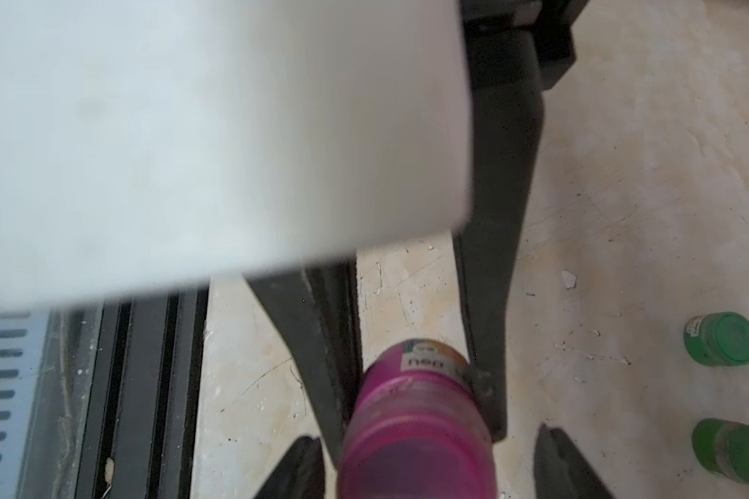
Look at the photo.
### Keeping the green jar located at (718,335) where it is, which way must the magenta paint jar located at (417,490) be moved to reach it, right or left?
Right

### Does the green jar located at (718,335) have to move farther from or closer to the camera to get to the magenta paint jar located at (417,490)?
Closer

